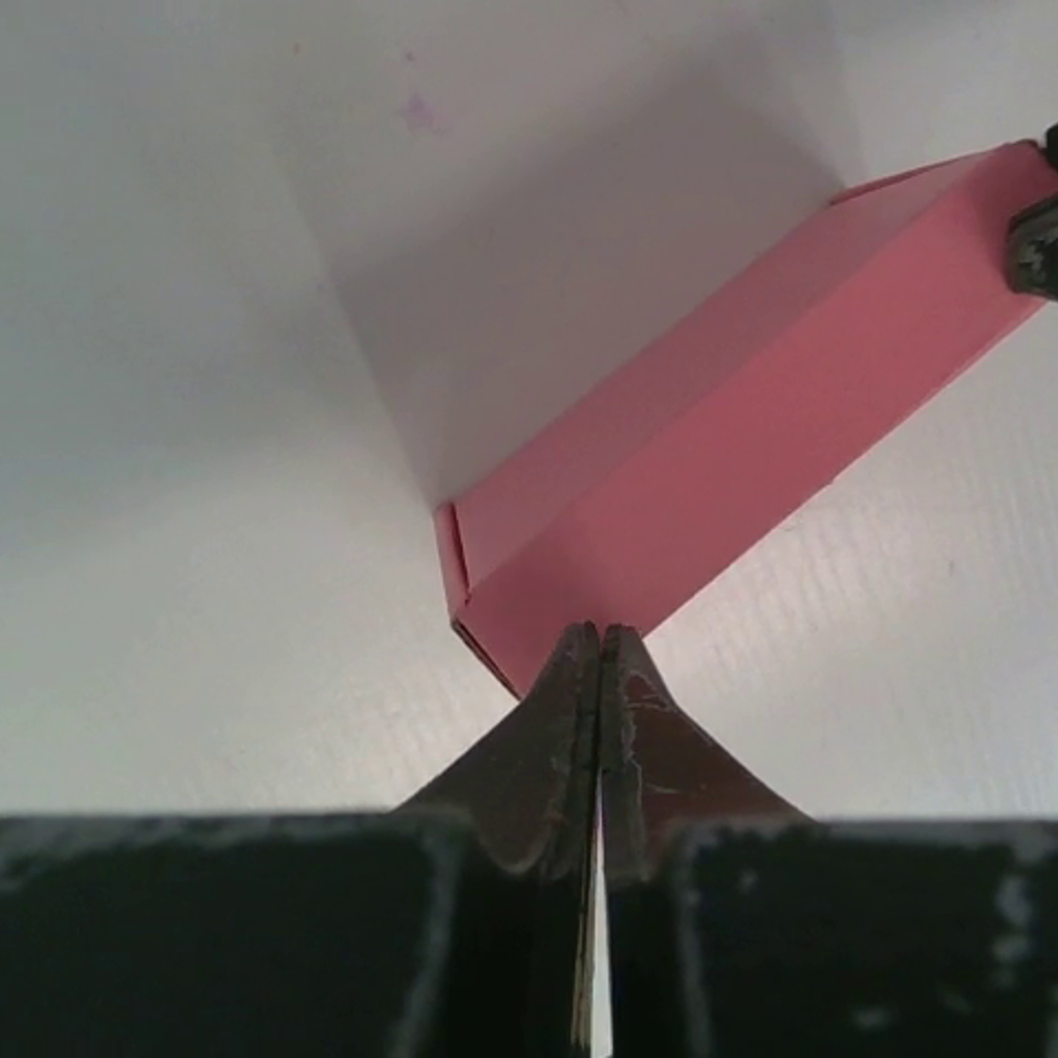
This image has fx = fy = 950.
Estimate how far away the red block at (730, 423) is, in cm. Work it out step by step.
Physical span ≈ 12.4 cm
Edge pixels: (464, 634), (1052, 170)
Span in pixels = √((1052 - 464)² + (634 - 170)²) = 749 px
Distance from the camera = focal length × physical span / span in pixels = 950 × 12.4 / 749 = 15.7 cm
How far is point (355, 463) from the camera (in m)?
0.23
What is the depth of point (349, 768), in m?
0.24
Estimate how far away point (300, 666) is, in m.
0.23
